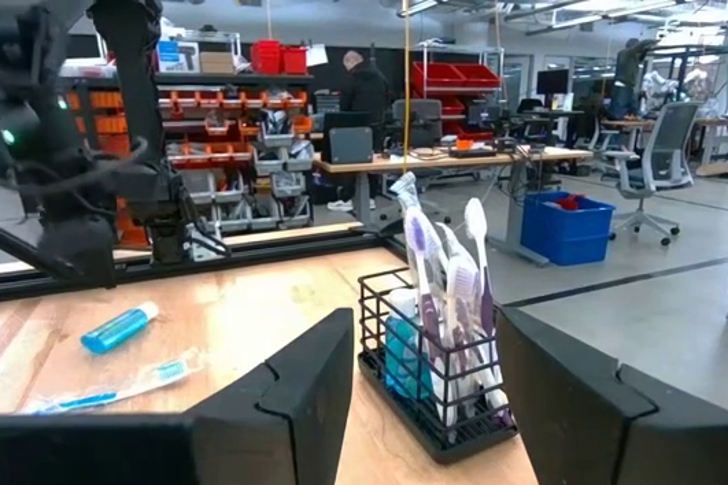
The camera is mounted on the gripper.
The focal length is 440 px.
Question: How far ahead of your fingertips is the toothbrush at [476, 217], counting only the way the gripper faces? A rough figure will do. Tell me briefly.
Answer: 24 cm forward.

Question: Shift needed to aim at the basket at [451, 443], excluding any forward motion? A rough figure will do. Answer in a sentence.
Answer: Go 4 cm to the right and 20 cm down.

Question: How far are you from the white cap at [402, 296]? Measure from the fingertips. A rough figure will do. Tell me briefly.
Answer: 28 cm, roughly.

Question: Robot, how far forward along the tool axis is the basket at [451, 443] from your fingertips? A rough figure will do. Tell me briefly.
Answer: 17 cm from the fingertips.

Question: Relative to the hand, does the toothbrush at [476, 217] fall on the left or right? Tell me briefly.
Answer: Right, I think.

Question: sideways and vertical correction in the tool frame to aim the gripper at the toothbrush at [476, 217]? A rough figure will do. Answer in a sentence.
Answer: The alignment correction needed for the toothbrush at [476, 217] in the gripper frame is 6 cm to the right and 4 cm down.

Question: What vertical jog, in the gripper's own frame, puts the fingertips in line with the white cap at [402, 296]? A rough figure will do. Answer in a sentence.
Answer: The up/down offset of the white cap at [402, 296] from the tool axis, in the gripper's own frame, is 12 cm down.

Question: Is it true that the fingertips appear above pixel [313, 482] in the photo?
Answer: Yes.

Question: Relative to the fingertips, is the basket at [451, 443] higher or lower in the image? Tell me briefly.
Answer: In the image, the basket at [451, 443] appears lower than the fingertips.

